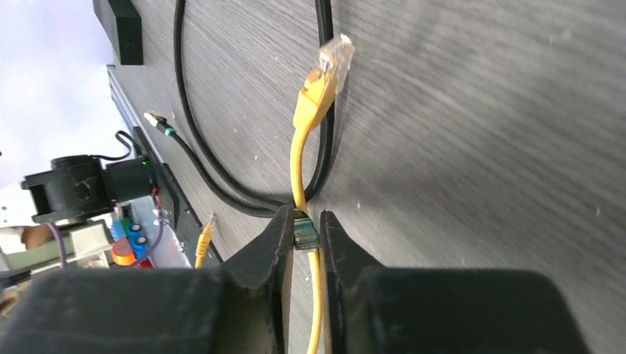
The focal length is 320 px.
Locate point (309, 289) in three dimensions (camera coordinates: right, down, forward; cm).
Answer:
(-0.4, 7.8, 22.4)

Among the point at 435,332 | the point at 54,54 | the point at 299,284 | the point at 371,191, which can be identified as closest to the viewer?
the point at 435,332

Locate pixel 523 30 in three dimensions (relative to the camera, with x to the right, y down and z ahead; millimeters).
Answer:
(60, -43, 91)

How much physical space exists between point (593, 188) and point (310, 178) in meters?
0.13

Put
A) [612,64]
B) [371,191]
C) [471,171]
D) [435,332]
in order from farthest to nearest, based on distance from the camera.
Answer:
[371,191], [471,171], [612,64], [435,332]

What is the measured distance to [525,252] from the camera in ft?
0.35

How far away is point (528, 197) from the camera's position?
10.1 cm

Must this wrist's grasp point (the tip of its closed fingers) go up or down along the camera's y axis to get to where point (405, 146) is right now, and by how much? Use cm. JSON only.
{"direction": "up", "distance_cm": 3.0}

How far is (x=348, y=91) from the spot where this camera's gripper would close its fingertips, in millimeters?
61

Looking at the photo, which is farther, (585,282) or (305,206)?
(305,206)

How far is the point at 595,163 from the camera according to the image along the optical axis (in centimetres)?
8.6

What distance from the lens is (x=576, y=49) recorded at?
83 mm

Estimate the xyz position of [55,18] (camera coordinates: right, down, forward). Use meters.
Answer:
(-0.454, -0.281, 0.554)

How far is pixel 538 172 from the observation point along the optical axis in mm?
97

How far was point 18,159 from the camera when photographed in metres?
0.66

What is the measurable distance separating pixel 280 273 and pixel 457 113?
83mm

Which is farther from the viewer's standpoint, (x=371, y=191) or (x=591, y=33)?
(x=371, y=191)

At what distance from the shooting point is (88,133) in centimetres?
71.5

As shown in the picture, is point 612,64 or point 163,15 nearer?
point 612,64

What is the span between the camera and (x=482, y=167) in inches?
4.34

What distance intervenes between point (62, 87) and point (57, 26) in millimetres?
118

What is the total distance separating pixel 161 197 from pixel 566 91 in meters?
0.52

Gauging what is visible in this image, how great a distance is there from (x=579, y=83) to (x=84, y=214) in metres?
0.52

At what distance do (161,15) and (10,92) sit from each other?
18.75 inches

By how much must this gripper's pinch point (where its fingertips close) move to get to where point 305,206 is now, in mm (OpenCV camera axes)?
(-2, -1, 32)

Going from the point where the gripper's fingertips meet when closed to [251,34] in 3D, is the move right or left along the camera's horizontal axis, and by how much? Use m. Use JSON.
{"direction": "left", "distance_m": 0.038}

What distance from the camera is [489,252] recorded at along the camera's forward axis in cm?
11.6
